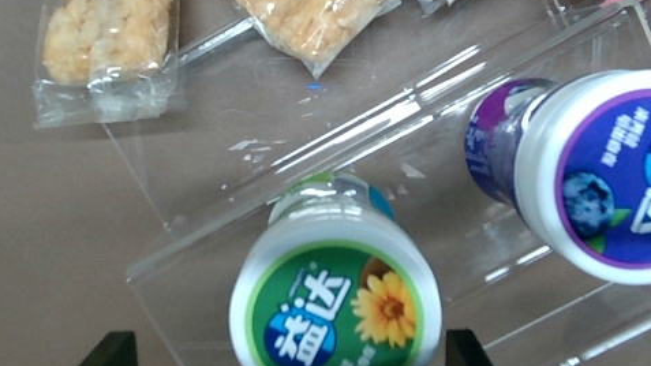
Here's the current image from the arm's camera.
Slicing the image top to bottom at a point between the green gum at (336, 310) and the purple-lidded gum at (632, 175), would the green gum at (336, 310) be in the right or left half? left
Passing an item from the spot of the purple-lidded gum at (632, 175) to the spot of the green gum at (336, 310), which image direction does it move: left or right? left
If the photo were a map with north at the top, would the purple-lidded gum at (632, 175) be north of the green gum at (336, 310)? yes
